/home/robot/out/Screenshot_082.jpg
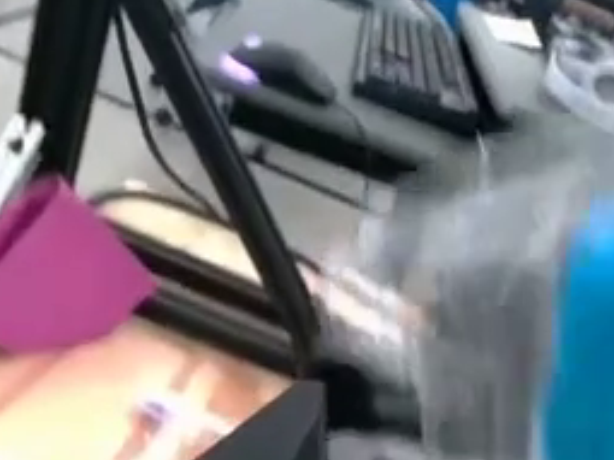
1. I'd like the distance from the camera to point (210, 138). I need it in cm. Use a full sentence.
The estimated depth of point (210, 138) from the camera is 49.4cm.
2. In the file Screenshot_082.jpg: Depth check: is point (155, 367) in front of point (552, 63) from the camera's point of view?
yes
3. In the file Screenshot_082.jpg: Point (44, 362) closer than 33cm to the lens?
no
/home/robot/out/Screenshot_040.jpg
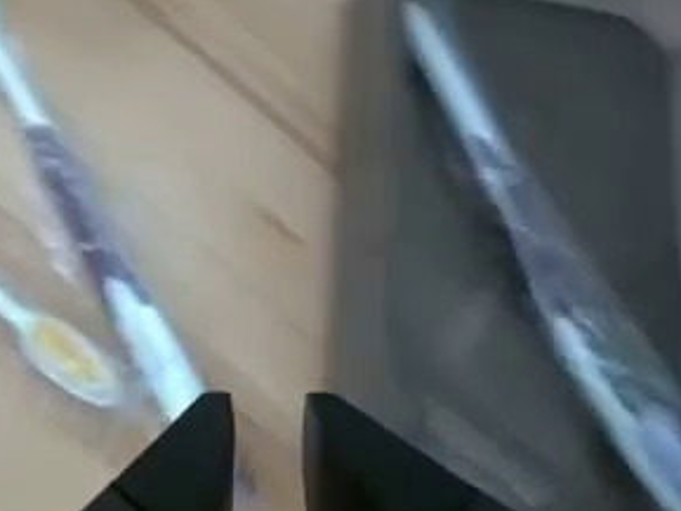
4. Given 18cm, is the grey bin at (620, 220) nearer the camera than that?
no
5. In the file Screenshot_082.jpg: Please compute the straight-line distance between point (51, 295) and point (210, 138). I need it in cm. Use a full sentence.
Point (210, 138) lies at a distance from point (51, 295) of about 13.5cm.
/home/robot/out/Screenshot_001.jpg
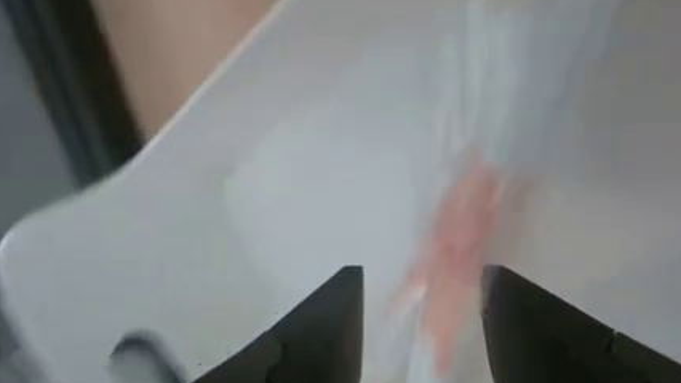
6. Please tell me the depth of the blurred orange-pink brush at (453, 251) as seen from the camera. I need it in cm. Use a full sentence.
Measured from the camera, the blurred orange-pink brush at (453, 251) is 15.5cm away.
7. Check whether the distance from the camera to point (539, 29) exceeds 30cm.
no
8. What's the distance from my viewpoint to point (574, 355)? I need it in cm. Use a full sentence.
The distance from the camera to point (574, 355) is 6.5cm.
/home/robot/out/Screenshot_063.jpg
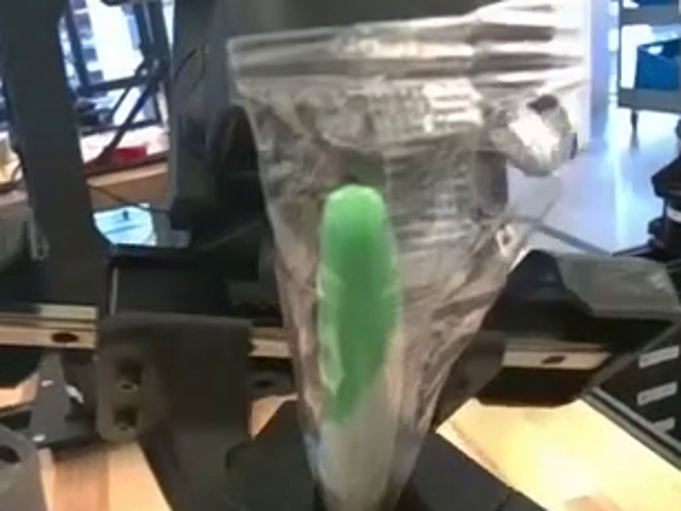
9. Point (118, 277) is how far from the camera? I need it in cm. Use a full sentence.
The estimated depth of point (118, 277) from the camera is 14.5cm.
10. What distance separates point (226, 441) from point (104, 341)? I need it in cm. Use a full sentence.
In the real scene, point (226, 441) and point (104, 341) are separated by 3.2cm, point to point.
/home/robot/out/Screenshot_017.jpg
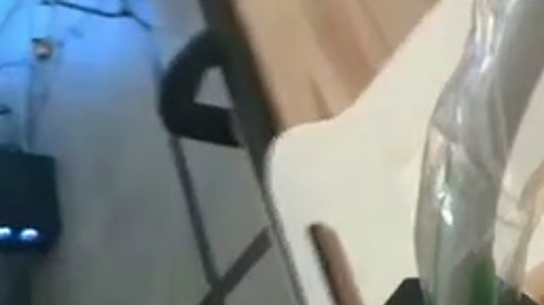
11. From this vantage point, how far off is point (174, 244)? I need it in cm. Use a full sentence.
From the look of it, point (174, 244) is 247.8cm from the camera.
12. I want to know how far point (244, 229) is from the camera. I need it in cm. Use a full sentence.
From where the picture was taken, point (244, 229) is about 211.8cm away.
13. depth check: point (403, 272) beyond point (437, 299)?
yes
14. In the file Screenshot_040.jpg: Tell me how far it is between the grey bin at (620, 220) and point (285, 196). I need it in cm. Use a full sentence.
The distance separating the grey bin at (620, 220) and point (285, 196) is roughly 11.1cm.
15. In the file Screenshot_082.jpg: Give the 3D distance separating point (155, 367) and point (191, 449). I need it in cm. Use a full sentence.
Measured point to point, point (155, 367) and point (191, 449) are 7.5cm apart.
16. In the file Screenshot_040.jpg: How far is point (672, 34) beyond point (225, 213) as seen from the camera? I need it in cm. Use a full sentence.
Point (672, 34) is more remote from the camera than point (225, 213) by 7.5cm.
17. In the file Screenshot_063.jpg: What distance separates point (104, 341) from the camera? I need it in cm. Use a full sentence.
Along the camera's viewing axis, point (104, 341) is 13.5cm out.
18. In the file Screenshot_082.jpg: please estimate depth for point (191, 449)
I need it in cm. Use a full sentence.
The distance between the lens and point (191, 449) is 45.3cm.
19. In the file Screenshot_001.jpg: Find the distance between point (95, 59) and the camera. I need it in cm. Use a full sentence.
The depth of point (95, 59) is 21.4cm.
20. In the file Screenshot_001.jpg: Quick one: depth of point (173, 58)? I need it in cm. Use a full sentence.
The range from the camera to point (173, 58) is 20.0cm.
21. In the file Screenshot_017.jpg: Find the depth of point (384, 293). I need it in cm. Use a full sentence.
The camera is separated from point (384, 293) by 31.7cm.
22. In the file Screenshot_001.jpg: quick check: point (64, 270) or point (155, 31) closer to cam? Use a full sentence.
Depth-wise, of point (64, 270) and point (155, 31), the nearer is point (64, 270).
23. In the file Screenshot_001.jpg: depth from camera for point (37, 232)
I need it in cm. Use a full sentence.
Point (37, 232) is at a depth of 15.1cm.
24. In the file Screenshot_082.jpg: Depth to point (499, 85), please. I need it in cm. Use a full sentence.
The camera sees point (499, 85) at a depth of 95.2cm.
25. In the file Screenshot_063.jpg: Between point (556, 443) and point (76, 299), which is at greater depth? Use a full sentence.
In terms of distance to the camera, between point (556, 443) and point (76, 299) the larger belongs to point (556, 443).
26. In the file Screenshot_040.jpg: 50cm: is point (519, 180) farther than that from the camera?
no
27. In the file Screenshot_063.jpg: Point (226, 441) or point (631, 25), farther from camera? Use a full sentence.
As for point (226, 441) and point (631, 25), the farther away is point (631, 25).
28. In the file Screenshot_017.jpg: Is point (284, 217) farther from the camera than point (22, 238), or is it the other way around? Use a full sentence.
Measured from the camera, the farther of point (284, 217) and point (22, 238) is point (22, 238).
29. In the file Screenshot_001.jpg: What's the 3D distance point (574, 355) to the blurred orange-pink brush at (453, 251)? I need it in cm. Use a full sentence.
The segment joining point (574, 355) and the blurred orange-pink brush at (453, 251) has a length of 9.0cm.
